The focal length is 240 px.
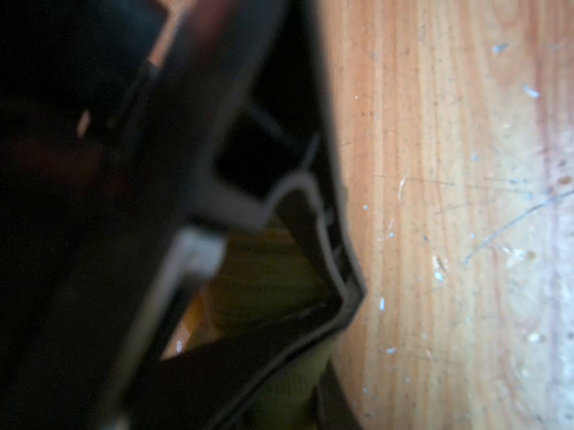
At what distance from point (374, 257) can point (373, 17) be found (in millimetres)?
103

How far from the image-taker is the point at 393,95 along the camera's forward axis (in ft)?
0.343

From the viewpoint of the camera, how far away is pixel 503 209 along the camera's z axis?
84mm

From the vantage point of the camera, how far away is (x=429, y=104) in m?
0.098

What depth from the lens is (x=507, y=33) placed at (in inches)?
3.51

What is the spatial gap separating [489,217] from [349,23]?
10.2 cm

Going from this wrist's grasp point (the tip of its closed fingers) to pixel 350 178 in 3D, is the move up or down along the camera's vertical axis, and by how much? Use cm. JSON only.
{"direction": "up", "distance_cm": 6.3}

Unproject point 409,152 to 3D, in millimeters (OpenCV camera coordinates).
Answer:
(49, -24, 99)

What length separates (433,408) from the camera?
8.6 centimetres

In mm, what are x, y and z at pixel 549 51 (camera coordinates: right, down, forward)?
(87, -51, 83)

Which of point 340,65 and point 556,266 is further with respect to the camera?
point 340,65

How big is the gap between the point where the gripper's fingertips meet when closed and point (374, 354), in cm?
3.9

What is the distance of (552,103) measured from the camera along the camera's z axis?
0.268 ft

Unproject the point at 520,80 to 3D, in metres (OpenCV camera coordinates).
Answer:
(0.080, -0.044, 0.086)

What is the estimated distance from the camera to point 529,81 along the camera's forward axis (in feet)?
0.278

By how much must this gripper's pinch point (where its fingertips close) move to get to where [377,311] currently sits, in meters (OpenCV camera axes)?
(0.040, -0.013, 0.002)

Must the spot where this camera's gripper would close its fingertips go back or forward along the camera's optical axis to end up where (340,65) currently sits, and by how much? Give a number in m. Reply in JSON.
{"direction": "forward", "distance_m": 0.022}

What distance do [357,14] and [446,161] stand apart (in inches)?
3.18

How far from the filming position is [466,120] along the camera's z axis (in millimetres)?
92

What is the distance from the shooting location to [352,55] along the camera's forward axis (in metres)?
0.115

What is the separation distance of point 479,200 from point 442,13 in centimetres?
7.4

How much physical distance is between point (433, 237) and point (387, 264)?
0.061 feet

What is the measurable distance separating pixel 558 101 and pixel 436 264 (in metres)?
0.062

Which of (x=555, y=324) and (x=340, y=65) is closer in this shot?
(x=555, y=324)
